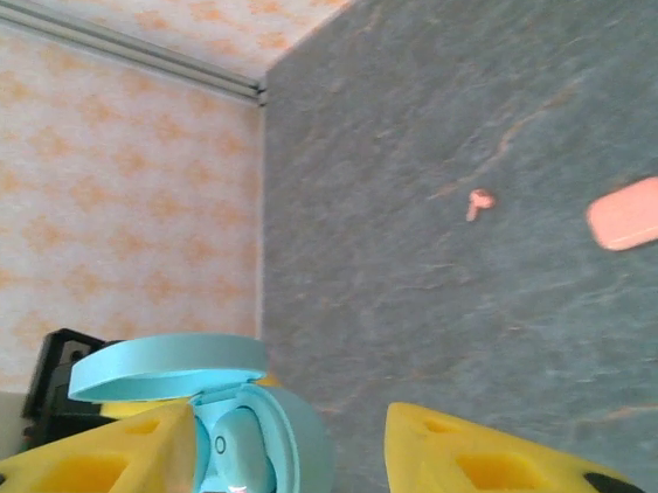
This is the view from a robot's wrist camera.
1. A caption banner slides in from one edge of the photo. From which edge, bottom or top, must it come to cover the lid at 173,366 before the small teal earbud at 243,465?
top
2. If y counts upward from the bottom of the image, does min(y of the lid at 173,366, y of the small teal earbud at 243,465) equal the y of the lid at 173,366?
no
